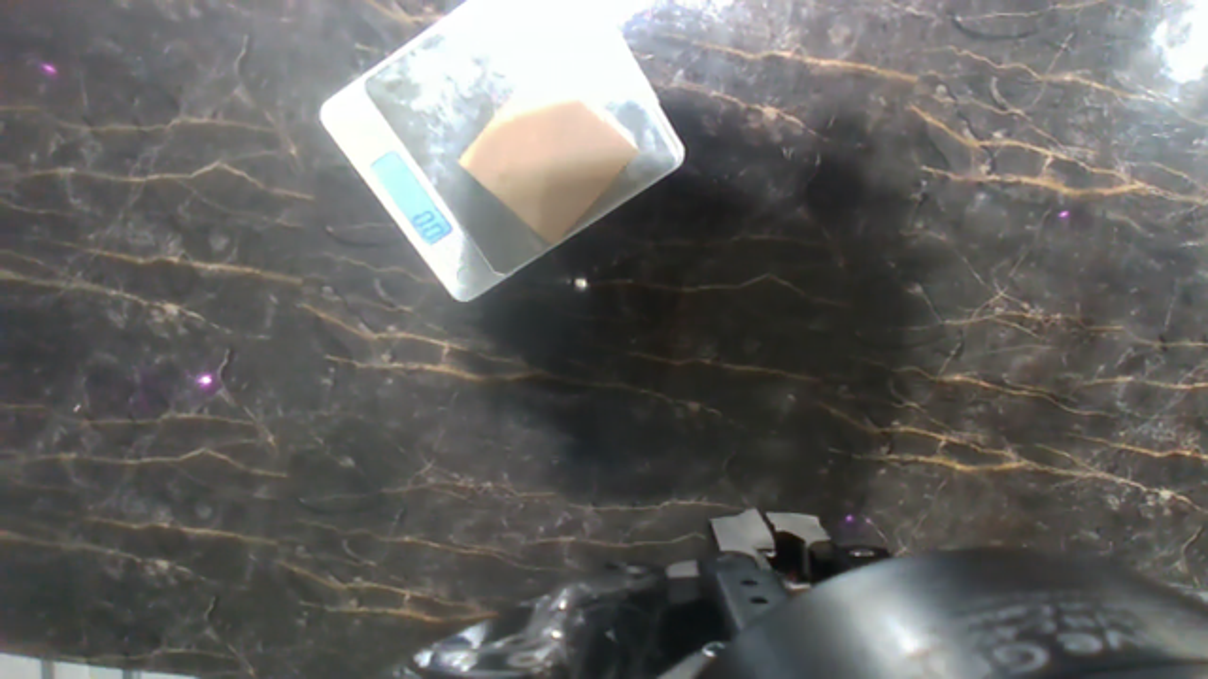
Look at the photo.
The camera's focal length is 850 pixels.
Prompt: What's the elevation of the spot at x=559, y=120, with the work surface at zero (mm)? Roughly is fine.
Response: 66 mm

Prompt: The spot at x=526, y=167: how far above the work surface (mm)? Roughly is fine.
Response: 69 mm

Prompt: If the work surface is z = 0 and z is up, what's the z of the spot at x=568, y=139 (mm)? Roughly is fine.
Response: 68 mm

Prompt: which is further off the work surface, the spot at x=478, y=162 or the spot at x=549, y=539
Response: the spot at x=478, y=162

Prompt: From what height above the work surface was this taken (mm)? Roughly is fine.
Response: 395 mm

